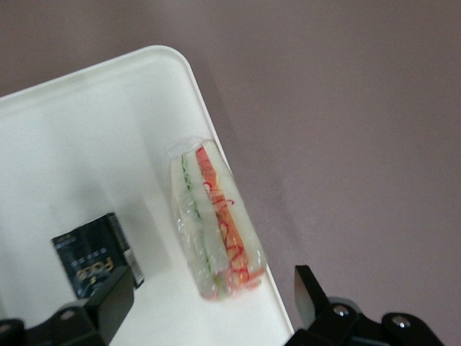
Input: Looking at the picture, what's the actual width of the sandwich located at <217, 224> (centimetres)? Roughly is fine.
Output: 7 cm.
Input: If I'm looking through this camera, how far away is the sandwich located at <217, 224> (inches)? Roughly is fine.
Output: 10 in.
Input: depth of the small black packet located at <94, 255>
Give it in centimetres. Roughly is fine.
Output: 25 cm.
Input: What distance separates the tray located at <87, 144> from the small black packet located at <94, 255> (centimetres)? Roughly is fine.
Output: 11 cm.
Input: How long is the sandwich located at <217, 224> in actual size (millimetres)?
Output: 142 mm.
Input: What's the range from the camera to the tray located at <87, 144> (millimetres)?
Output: 282 mm.
